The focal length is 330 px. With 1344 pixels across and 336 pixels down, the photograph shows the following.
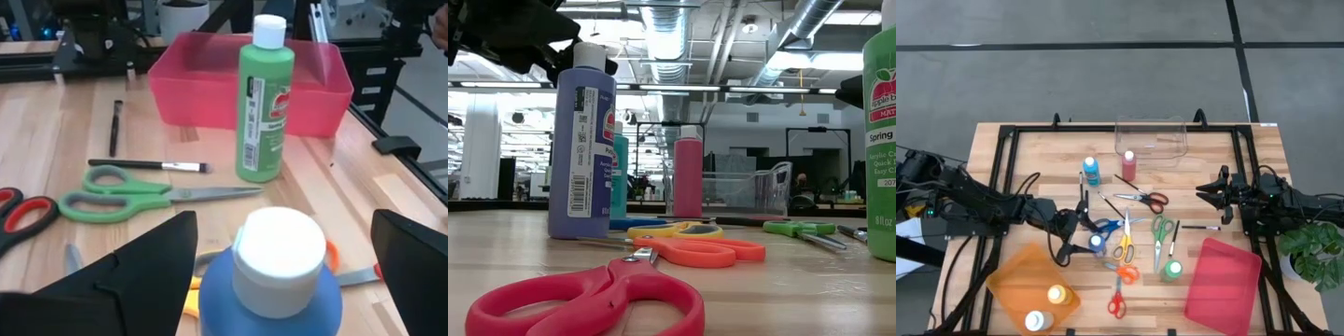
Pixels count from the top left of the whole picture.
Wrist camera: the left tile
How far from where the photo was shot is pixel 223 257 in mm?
122

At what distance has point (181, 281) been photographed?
0.091 meters

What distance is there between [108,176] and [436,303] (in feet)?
1.149

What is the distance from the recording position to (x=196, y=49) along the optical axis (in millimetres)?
563

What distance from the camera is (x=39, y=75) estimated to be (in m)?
0.558

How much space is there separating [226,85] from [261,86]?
0.121 metres

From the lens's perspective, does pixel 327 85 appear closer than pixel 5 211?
No

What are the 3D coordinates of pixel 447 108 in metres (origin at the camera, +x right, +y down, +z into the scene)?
(1.653, -0.440, 2.293)

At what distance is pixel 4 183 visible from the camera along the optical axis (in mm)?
371

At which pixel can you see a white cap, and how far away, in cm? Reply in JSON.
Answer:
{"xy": [281, 249], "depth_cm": 9.8}

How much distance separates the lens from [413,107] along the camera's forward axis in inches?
90.06

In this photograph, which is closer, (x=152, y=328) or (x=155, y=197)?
(x=152, y=328)

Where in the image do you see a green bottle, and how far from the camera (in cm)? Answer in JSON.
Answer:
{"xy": [266, 102], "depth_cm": 30.6}

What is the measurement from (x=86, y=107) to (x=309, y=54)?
360 mm

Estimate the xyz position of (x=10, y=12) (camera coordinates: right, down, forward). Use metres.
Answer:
(-1.308, -0.959, 2.199)

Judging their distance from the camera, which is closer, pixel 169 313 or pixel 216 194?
pixel 169 313

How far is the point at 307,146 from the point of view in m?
0.420

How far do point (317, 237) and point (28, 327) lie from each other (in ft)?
0.259

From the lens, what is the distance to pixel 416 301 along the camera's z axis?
78 millimetres
